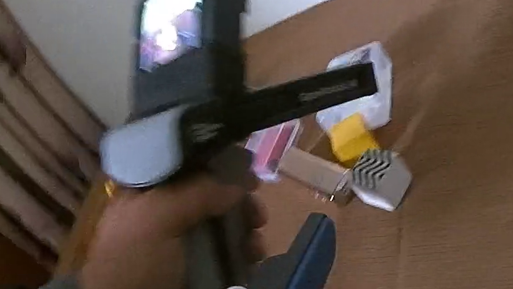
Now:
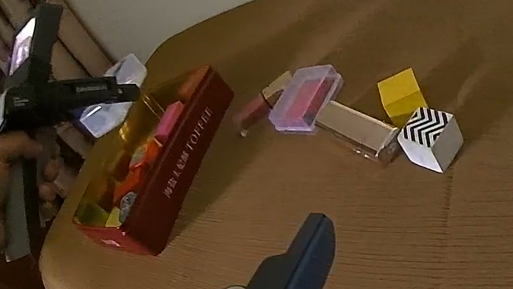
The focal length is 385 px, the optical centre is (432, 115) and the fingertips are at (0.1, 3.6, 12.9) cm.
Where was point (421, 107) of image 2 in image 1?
[368, 149]
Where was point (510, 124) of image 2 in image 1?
[460, 155]
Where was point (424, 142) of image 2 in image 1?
[370, 183]
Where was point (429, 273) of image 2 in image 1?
out of view
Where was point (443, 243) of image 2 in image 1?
[398, 277]
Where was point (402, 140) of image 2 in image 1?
[352, 182]
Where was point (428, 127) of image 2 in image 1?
[374, 168]
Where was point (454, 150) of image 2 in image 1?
[403, 188]
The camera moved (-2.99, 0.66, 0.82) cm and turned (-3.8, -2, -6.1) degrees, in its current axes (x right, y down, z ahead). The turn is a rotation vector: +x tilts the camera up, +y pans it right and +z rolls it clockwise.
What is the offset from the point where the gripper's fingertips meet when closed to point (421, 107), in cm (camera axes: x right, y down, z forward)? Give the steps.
Match in image 1: (368, 149)
Lens distortion: small
Without the rotation = (368, 149) rotated by (3.8, 2, 6.1) degrees = (380, 117)
Parallax in x = 380 − 421 = -41 px
Pixels from centre = 380 − 432 = -52 px
Depth = (focal length × move right − pixels from centre × move ahead) / parallax = (385 × (-2.99) − (-52) × 0.82) / (-41) = (-1151.15 − (-42.64)) / (-41) = -1108.51 / (-41) = 27.0 cm
Right of the camera = (x − centre x) × depth / focal length = (421 − 432) × 27.0 / 385 = -0.8 cm
Down from the camera = (y − centre y) × depth / focal length = (107 − 115) × 27.0 / 385 = -0.6 cm
Offset = (right, down, depth) − fingertips = (-0.8, -0.6, 27.0) − (0.1, 3.6, 12.9) = (-0.9, -4.2, 14.1) cm
Between the fingers? no
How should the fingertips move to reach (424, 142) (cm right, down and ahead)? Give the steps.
Match in image 1: (370, 183)
Lens distortion: small
Without the rotation = (370, 183) rotated by (3.8, 2, 6.1) degrees = (379, 151)
Parallax in x = 379 − 424 = -45 px
Pixels from centre = 379 − 432 = -53 px
Depth = (focal length × move right − pixels from centre × move ahead) / parallax = (385 × (-2.99) − (-53) × 0.82) / (-45) = (-1151.15 − (-43.46)) / (-45) = -1107.69 / (-45) = 24.6 cm
Right of the camera = (x − centre x) × depth / focal length = (424 − 432) × 24.6 / 385 = -0.5 cm
Down from the camera = (y − centre y) × depth / focal length = (142 − 115) × 24.6 / 385 = 1.7 cm
Offset = (right, down, depth) − fingertips = (-0.5, 1.7, 24.6) − (0.1, 3.6, 12.9) = (-0.6, -1.9, 11.7) cm
Between the fingers? no
